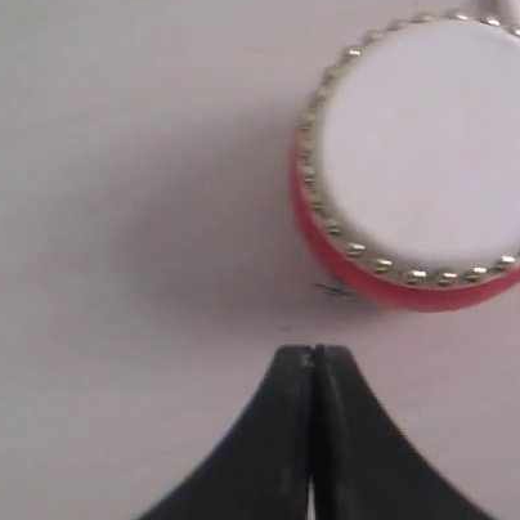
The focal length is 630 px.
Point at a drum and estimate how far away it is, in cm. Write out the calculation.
Location: (442, 142)
Endpoints: (384, 303), (497, 20)
Apparent span = √((497 − 384)² + (303 − 20)²) = 305 px
Actual span ≈ 13.3 cm
Depth = focal length × actual span ÷ apparent span = 630 × 13.3 ÷ 305 = 27.5 cm
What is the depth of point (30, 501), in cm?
36.0
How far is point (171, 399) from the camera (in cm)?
36.2
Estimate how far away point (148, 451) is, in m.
0.358
